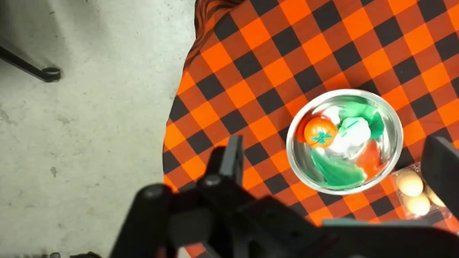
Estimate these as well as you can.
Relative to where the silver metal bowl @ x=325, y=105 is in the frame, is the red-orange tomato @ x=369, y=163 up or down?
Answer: down
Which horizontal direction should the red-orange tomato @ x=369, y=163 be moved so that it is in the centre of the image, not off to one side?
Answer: left
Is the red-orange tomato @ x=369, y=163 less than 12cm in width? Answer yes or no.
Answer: yes
